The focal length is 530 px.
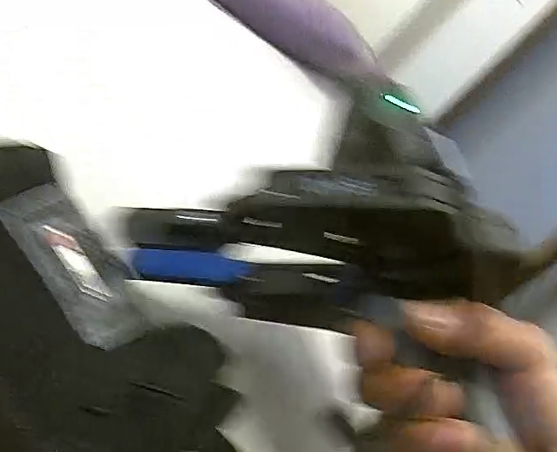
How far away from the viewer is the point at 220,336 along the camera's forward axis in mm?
363

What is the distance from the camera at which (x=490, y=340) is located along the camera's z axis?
277 millimetres

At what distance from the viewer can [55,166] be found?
0.36 metres

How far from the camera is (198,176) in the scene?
0.51 metres

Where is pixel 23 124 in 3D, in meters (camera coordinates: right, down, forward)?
(-0.191, -0.086, 0.378)

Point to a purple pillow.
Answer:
(267, 8)

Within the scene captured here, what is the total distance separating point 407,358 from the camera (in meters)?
0.29

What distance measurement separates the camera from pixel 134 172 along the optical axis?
43.6 cm

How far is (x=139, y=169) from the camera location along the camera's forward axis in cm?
44.5

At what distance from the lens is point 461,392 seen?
281 millimetres
